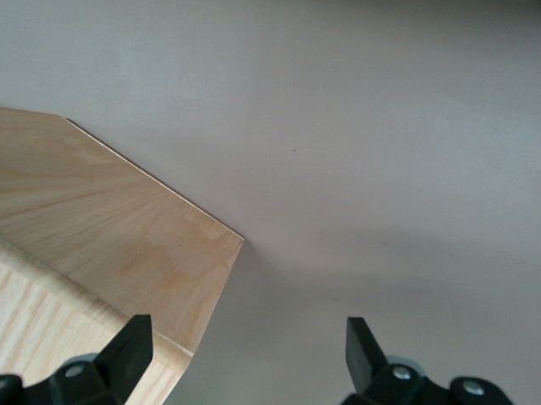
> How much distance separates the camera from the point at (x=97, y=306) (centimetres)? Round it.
24 centimetres
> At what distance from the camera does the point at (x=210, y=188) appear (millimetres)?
531 millimetres
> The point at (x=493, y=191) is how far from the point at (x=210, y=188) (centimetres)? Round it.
42 centimetres
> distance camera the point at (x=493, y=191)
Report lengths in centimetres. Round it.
50 centimetres
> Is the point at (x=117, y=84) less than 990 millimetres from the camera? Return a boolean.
true
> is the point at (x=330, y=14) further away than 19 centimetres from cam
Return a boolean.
true
